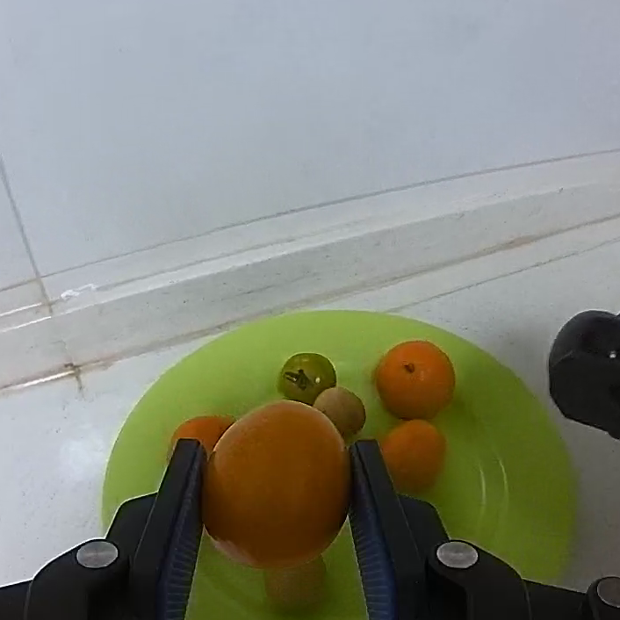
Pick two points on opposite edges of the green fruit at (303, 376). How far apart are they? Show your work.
Actual size ~ 2.8 cm
Edge pixels: (281, 371), (335, 384)
Size in pixels = sqrt((335 - 281)**2 + (384 - 371)**2) = 56 px
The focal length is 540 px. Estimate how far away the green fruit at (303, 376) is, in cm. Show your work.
Distance from the camera = focal length * actual size / size in pixels = 540 * 2.8 / 56 = 27.0 cm
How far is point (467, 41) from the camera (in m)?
0.30
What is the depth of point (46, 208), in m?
0.27
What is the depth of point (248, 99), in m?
0.28
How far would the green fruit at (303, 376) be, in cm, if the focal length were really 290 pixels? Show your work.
Distance from the camera = focal length * actual size / size in pixels = 290 * 2.8 / 56 = 14.5 cm
